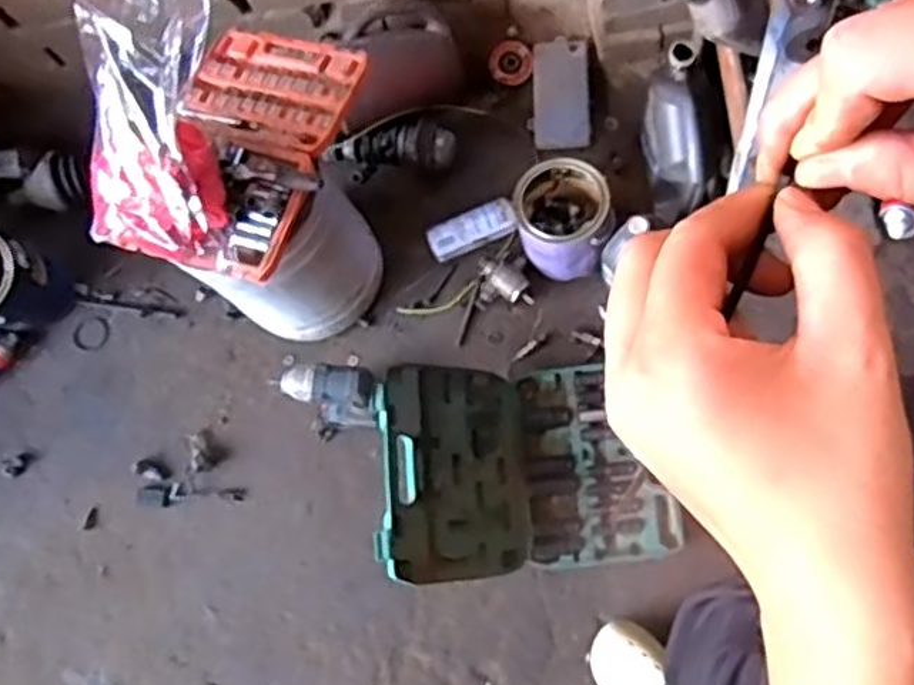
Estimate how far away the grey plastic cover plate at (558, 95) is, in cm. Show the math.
Endpoints: (560, 36), (560, 153)
Actual size ≈ 21.5 cm
Apparent size = 153 - 36 = 117 px
Focal length ≈ 840 px
Depth = focal length * actual size / apparent size = 840 * 21.5 / 117 = 154.4 cm
